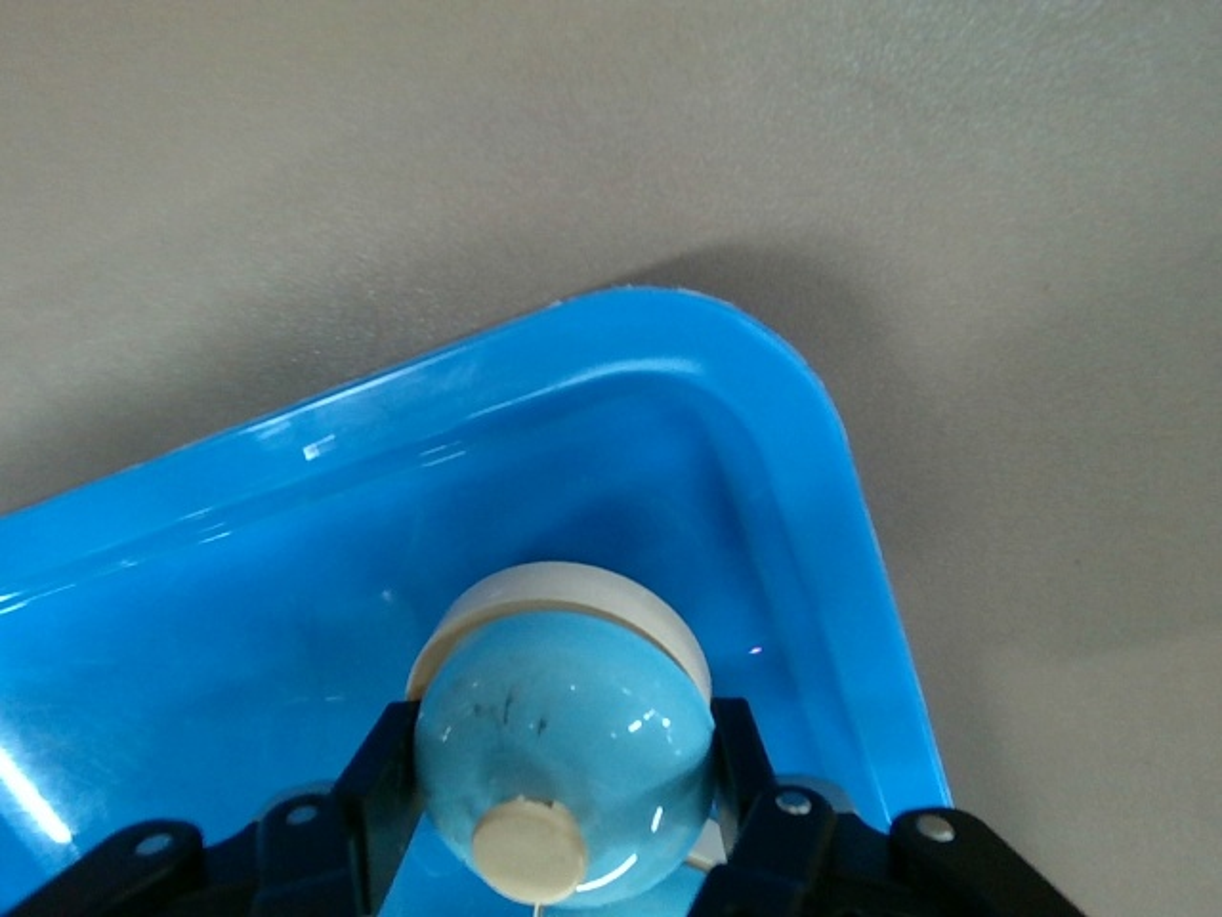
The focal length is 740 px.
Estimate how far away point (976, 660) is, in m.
0.170
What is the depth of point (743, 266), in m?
0.148
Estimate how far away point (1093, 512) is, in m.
0.156
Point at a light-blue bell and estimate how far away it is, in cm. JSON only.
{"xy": [556, 726], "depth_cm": 12.1}
